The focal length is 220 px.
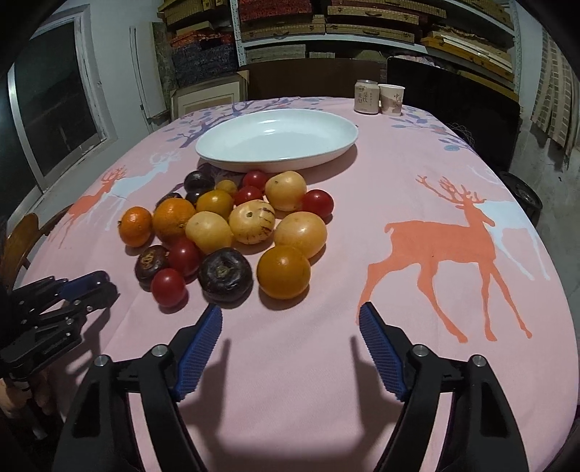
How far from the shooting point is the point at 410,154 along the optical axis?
30.4 cm

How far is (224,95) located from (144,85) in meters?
0.64

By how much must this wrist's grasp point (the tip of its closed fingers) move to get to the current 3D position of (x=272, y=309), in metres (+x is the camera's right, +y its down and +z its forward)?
(-0.015, 0.008, 0.026)

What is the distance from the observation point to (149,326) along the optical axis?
14.7cm

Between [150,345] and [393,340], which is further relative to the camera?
[150,345]

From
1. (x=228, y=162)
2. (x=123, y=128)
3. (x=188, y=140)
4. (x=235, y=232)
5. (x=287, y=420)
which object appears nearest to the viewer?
(x=287, y=420)

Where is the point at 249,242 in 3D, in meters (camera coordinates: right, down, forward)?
(-0.036, -0.004, 0.188)

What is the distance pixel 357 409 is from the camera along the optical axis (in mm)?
103

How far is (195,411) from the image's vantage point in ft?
0.34

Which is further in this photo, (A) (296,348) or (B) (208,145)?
(B) (208,145)

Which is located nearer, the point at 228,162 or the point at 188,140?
the point at 228,162

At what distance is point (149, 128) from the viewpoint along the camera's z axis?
47.76 inches

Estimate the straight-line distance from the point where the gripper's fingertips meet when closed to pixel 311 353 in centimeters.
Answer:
3.3

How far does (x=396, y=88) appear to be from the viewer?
402 millimetres

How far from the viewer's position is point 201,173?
0.778ft

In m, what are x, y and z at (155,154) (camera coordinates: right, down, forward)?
(-0.300, -0.207, 0.396)

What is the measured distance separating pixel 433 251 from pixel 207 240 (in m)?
0.20

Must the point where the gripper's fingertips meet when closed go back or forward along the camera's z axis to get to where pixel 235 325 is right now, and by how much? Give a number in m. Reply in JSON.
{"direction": "forward", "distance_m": 0.019}

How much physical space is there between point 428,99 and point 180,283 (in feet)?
4.71

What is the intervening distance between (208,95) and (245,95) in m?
0.28

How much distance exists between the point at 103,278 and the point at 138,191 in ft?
0.64

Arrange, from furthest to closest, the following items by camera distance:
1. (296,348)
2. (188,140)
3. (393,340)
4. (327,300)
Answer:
1. (188,140)
2. (327,300)
3. (296,348)
4. (393,340)

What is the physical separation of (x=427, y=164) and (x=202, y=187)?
0.32m

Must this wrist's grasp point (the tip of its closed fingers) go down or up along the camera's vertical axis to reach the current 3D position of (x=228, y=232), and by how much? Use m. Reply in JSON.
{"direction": "up", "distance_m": 0.049}

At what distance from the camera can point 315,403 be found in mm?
109

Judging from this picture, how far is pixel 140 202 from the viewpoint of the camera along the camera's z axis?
0.901 feet

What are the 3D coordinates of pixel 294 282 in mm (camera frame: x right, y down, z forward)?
(2, 22, 143)
